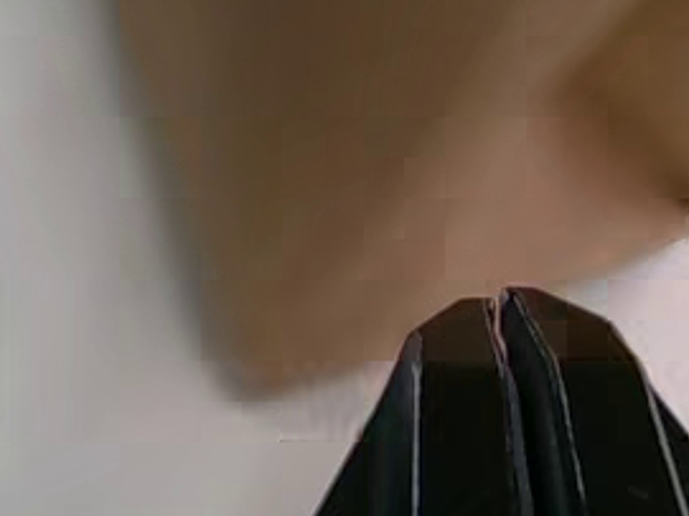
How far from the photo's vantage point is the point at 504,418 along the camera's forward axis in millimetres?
70

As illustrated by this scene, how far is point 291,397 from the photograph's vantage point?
0.517 feet

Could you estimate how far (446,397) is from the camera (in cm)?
7.2

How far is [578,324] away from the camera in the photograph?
0.259ft

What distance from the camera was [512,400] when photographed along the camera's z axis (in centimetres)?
7.3

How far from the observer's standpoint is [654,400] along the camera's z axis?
71 millimetres

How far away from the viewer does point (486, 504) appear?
0.063 metres

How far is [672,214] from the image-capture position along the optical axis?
0.183 meters

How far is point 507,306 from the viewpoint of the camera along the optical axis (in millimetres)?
86
